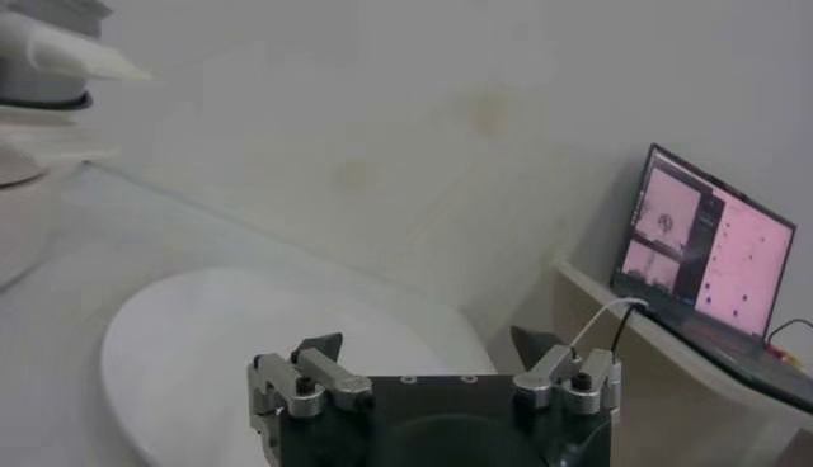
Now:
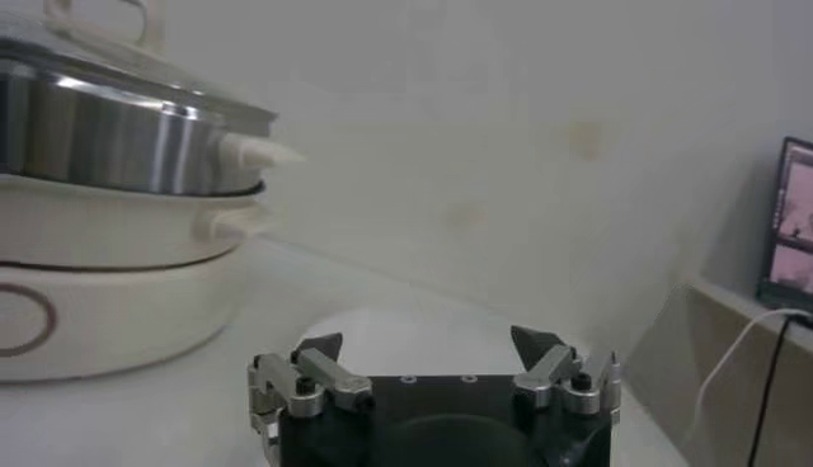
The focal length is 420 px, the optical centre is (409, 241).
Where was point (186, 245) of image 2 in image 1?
out of view
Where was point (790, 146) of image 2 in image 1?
[655, 152]
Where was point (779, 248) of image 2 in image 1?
[632, 243]
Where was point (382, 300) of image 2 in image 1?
[252, 260]
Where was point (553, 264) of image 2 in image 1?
[438, 238]
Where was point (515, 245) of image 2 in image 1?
[403, 215]
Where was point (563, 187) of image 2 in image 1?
[457, 161]
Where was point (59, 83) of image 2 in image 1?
out of view
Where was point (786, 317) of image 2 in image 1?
[630, 305]
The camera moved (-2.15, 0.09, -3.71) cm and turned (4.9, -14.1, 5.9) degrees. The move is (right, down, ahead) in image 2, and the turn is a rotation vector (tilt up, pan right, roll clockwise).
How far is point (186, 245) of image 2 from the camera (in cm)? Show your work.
In image 1: out of view, so can't triangulate
Estimated depth ≈ 31.8 cm
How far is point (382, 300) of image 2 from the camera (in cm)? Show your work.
In image 1: (252, 260)
Lens distortion: small
With the camera's turn undone = (252, 260) rotated by (-4.9, 14.1, -5.9) degrees = (365, 304)
Disparity in x = 365 - 382 = -17 px
Pixels from centre = 365 - 409 = -44 px
Depth = (focal length * move right - pixels from centre * move ahead) / disparity = (420 * (-2.15) - (-44) * (-3.71)) / (-17) = (-903 - 163.24) / (-17) = -1066.24 / (-17) = 62.7 cm
